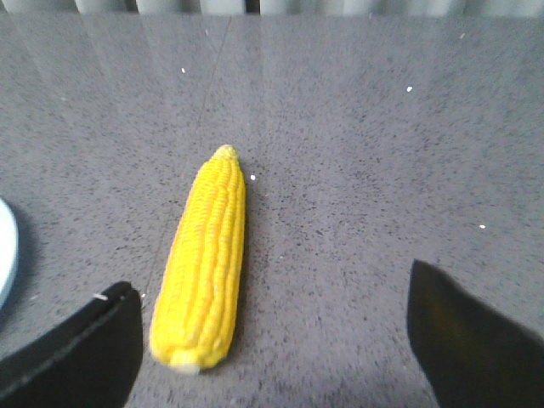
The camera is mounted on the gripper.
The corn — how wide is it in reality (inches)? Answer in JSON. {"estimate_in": 1.8}
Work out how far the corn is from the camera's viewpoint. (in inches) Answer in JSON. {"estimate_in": 9.1}
